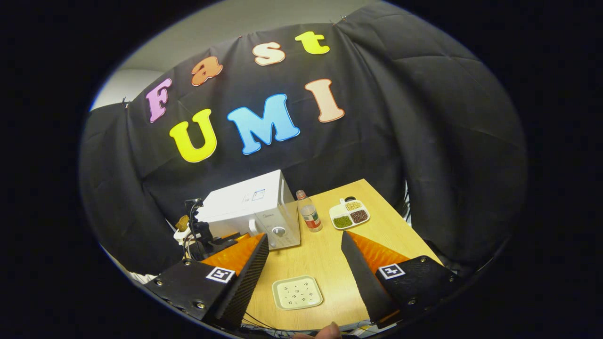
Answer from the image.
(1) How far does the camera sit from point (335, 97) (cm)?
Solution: 68.3 centimetres
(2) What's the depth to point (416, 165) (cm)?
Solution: 66.4 centimetres
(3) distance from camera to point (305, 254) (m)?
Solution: 0.480 metres
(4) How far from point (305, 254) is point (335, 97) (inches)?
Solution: 32.7 inches
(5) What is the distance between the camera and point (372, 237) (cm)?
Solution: 45.8 centimetres
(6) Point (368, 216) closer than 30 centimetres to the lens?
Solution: no
